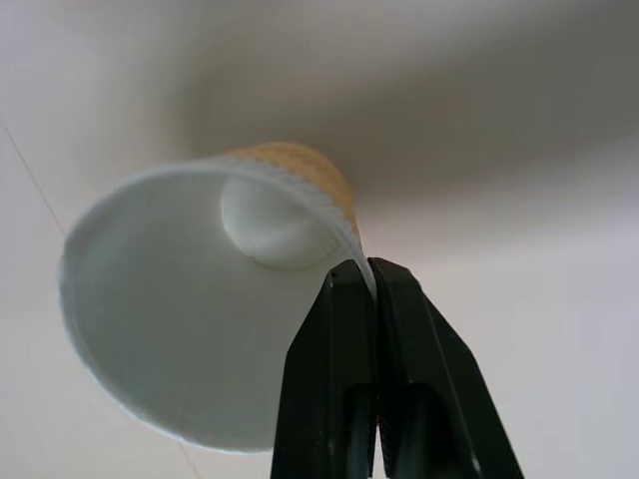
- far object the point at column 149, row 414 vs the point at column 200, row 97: the point at column 200, row 97
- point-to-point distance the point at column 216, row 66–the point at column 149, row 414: 5.6 inches
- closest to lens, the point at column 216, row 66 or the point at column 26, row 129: the point at column 216, row 66
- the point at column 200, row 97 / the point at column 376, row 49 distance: 3.2 inches
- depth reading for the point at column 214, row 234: 6.1 inches
